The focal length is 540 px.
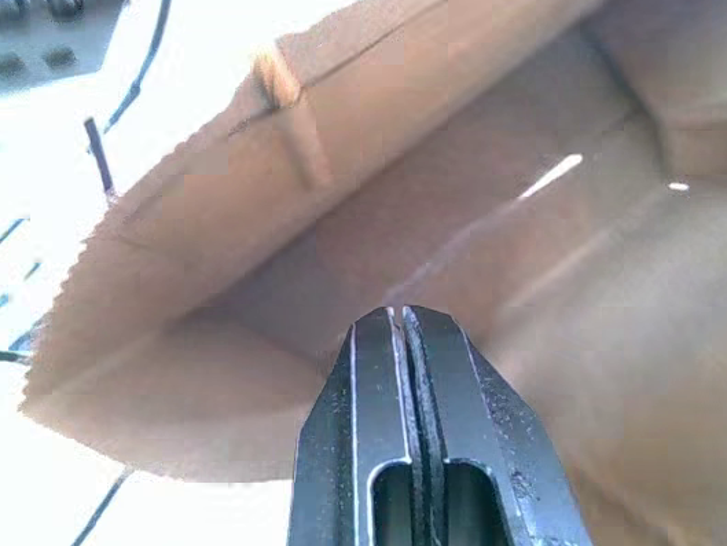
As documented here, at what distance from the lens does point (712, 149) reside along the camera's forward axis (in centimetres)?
16.1

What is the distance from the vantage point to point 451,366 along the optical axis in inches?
2.84

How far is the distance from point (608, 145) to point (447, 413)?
142mm

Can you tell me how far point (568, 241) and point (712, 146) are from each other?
0.049m

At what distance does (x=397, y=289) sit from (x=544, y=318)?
4.6 centimetres

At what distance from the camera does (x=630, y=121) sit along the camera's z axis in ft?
0.570

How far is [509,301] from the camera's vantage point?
0.557 feet

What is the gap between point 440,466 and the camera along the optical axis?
0.199ft

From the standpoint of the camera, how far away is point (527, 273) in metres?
0.171

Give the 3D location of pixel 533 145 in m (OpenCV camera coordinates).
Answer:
(0.057, -0.042, 0.182)

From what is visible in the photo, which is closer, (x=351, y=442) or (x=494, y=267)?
(x=351, y=442)

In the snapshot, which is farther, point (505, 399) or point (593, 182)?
point (593, 182)

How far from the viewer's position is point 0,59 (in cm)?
10.3

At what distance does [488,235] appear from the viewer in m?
0.176

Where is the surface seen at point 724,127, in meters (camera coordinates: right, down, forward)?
(0.105, -0.042, 0.159)

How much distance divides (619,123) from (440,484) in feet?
0.504

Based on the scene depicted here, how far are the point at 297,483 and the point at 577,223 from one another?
0.462ft

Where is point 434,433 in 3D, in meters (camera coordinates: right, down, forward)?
(0.008, 0.019, 0.064)

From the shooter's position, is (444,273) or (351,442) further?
(444,273)

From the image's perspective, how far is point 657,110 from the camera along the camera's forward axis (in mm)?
169

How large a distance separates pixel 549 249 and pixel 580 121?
0.044m
